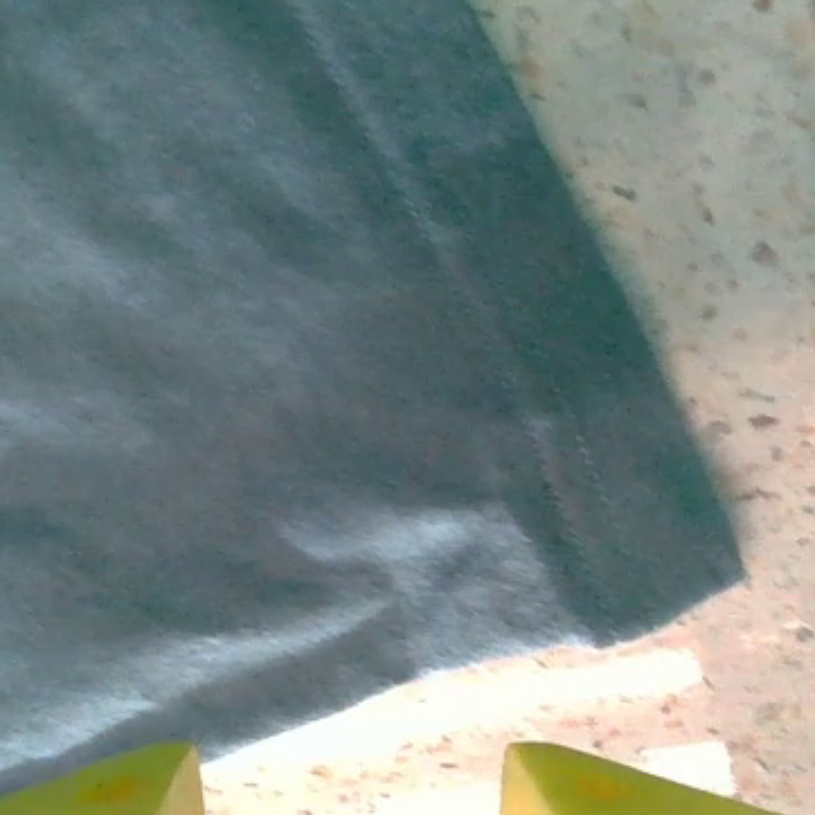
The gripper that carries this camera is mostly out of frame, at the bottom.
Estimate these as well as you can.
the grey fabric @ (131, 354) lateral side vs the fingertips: left
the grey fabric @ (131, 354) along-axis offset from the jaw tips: 3.0 in
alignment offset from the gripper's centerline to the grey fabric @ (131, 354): left by 1.5 in / up by 0.8 in
